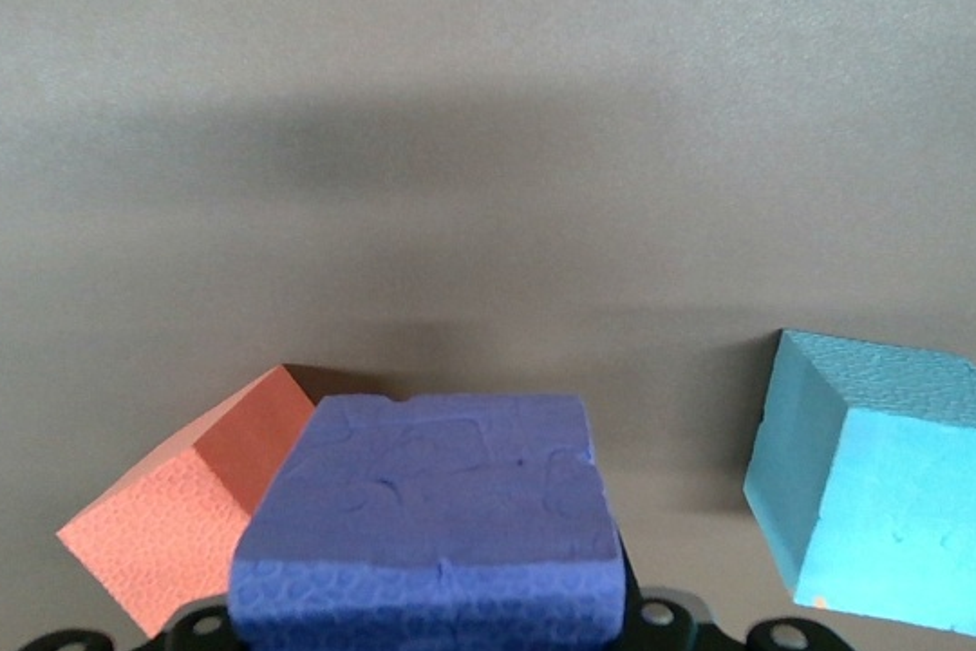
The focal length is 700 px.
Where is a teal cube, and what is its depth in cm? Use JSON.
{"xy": [910, 505], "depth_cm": 17.6}
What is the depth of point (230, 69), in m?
0.220
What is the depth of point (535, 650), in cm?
10.3
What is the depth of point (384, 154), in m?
0.222
